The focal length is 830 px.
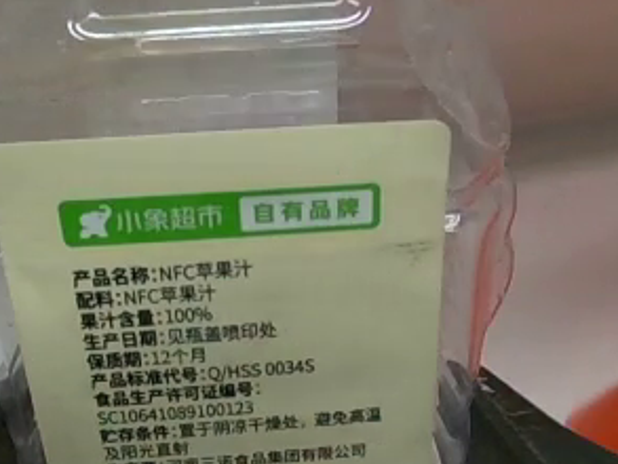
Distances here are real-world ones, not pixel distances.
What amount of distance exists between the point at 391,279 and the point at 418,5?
0.384 meters

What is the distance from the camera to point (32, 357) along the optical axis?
9.8 cm

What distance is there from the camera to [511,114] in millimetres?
597

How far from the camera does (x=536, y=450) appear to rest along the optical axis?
3.65 inches

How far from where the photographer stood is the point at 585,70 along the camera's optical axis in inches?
22.53

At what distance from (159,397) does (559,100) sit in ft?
1.788

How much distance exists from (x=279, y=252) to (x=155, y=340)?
1.9cm

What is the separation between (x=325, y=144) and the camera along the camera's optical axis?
9.3 cm

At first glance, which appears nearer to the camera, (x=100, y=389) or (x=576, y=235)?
(x=100, y=389)

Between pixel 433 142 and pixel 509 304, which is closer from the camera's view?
pixel 433 142

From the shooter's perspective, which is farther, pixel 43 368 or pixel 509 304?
pixel 509 304

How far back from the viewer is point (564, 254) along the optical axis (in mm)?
573

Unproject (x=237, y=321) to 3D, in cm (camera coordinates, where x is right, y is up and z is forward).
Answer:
(-0.9, -1.1, 9.9)

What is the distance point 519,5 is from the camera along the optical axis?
491 mm

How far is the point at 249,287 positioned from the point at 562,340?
48.2 centimetres

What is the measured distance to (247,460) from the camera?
0.348 ft

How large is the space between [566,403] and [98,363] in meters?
0.473

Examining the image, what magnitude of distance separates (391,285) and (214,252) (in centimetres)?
2.2

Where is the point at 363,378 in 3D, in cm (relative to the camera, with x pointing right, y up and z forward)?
(0.7, -1.9, 10.4)

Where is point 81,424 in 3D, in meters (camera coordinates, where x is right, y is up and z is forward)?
(-0.029, -0.024, 0.102)

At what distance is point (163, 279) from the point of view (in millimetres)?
97
